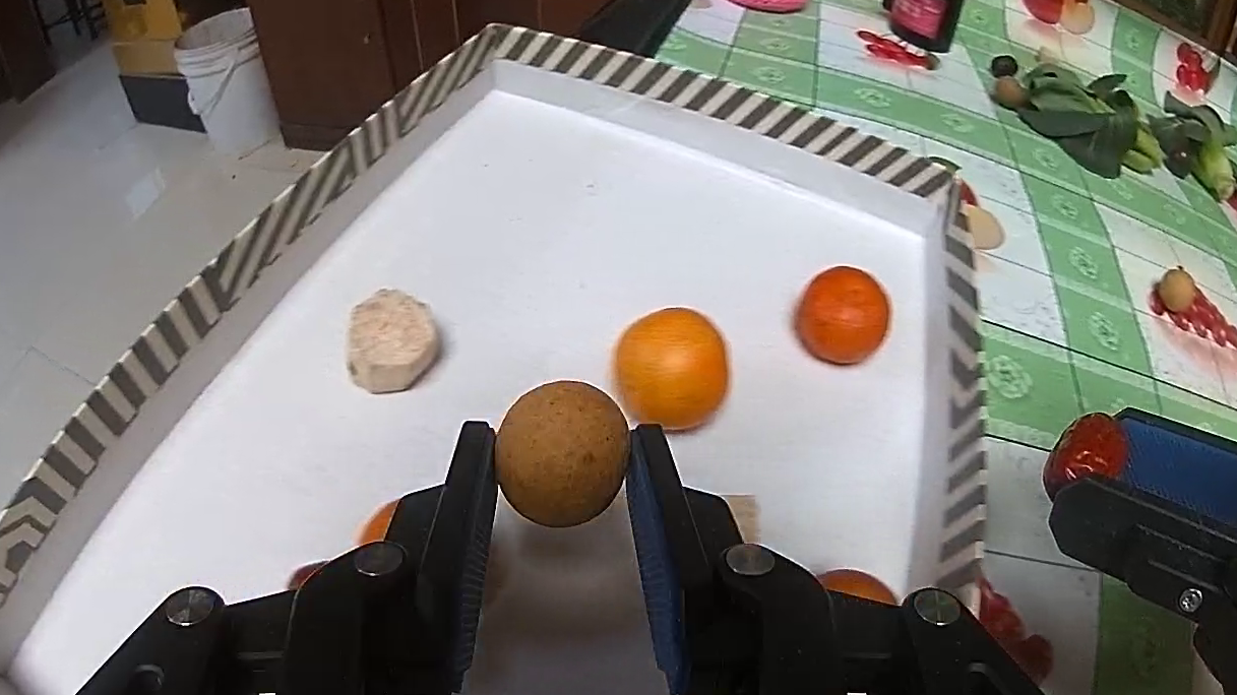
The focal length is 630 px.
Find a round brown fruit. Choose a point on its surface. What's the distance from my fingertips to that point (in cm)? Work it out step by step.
Where the fingertips would meet: at (557, 458), depth ≈ 13.1 cm
Round brown fruit: at (563, 436), depth ≈ 10.8 cm
Forward = object depth - fingertip depth = 10.8 - 13.1 = -2.3 cm
Right of the fingertips ≈ 0.1 cm
Down from the fingertips ≈ -1.0 cm
Distance = sqrt(forward^2 + right^2 + down^2) = sqrt((-2.3)^2 + 0.1^2 + (-1.0)^2) = 2.5 cm
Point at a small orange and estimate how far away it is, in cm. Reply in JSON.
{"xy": [846, 303], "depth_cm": 18.6}
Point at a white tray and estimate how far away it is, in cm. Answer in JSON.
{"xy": [546, 188], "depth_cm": 25.1}
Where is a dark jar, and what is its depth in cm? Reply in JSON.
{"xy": [924, 13], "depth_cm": 39.0}
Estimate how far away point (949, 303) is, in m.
0.198
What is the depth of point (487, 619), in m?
0.141
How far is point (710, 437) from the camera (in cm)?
18.0
